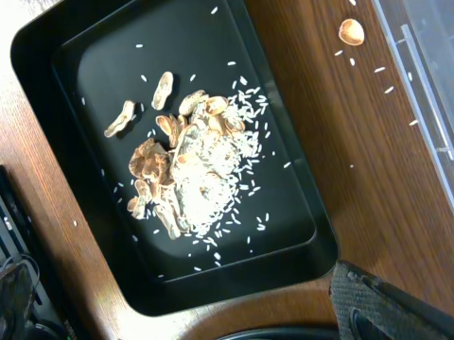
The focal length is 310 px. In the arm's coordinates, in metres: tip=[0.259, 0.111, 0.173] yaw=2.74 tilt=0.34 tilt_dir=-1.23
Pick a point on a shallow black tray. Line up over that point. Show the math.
Shallow black tray: pixel (77, 59)
Going straight down, the gripper lands at: (231, 169)
Offset right in the picture ≈ -0.143 m
Offset up in the picture ≈ 0.092 m
Picture right, in the arm's axes = (cos(yaw), sin(yaw)) = (cos(2.74), sin(2.74)) = (-0.920, 0.391)
Picture up, in the arm's axes = (-sin(yaw), cos(yaw)) = (-0.391, -0.920)
Move = offset right * picture right + offset up * picture up = -0.143 * (-0.920, 0.391) + 0.092 * (-0.391, -0.920) = (0.096, -0.141) m
New position = tip + move = (0.259, 0.111) + (0.096, -0.141) = (0.355, -0.030) m
Length of the move = sqrt(0.096^2 + (-0.141)^2) = 0.171 m
Lined up to begin with (within 0.02 m)? 0.171 >= 0.02, so no
